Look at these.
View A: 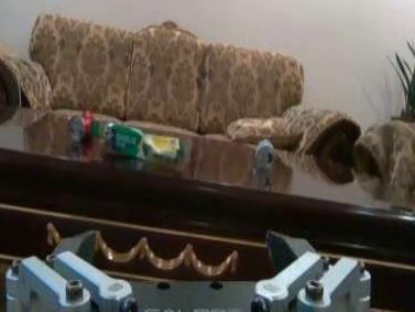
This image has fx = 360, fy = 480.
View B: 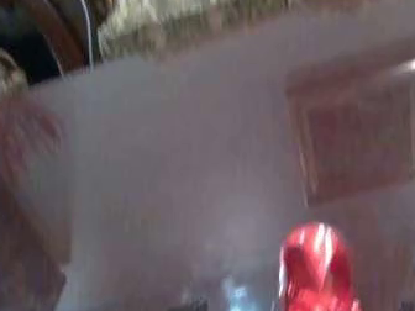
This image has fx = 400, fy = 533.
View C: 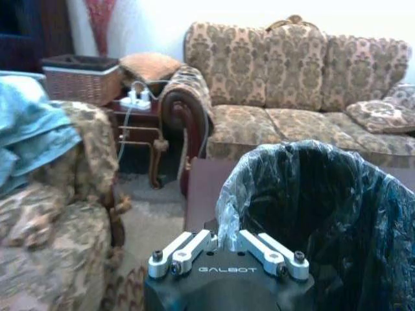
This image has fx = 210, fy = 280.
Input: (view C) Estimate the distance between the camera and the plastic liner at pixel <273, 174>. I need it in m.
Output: Around 0.24 metres.
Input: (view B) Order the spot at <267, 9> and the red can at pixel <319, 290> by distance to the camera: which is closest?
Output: The red can at pixel <319, 290>, by the look of it.
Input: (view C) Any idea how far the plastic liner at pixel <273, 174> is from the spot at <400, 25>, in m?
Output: Somewhere around 2.77 metres.
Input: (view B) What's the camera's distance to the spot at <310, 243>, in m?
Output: It's 0.27 metres away.
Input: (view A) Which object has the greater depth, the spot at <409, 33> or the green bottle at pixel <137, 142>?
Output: The spot at <409, 33> is more distant.
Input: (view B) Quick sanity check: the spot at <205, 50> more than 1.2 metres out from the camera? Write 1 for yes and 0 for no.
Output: 0
